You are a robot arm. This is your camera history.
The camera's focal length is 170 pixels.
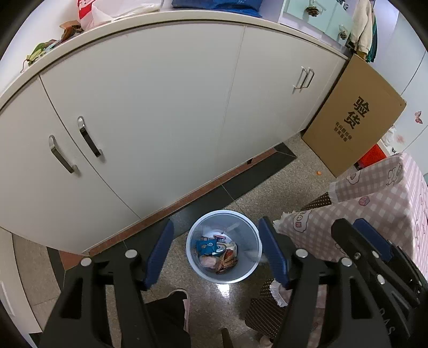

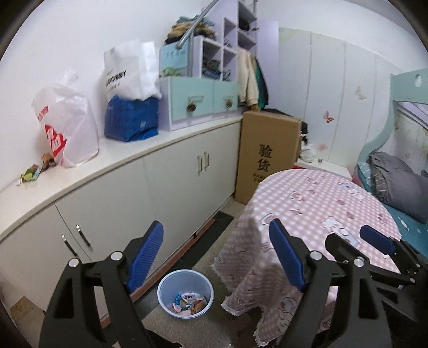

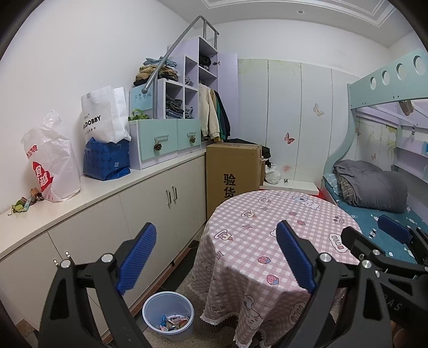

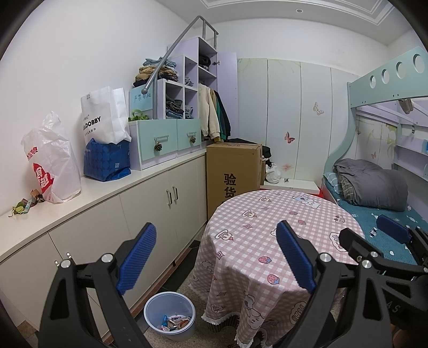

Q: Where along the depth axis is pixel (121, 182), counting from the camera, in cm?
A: 72.5 cm.
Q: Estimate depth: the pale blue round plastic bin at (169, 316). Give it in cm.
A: 69.5 cm.
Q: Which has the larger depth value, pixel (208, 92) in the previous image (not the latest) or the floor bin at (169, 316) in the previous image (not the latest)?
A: Pixel (208, 92) in the previous image (not the latest).
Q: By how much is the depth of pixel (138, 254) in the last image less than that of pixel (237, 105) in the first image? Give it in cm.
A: 36.9 cm.
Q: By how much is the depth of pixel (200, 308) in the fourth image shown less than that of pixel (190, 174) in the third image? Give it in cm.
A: 46.0 cm.
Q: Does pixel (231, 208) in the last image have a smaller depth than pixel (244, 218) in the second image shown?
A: No.
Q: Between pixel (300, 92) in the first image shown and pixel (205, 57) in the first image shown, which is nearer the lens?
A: Pixel (205, 57) in the first image shown.
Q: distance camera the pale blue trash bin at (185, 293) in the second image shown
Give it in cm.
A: 77.3 cm.
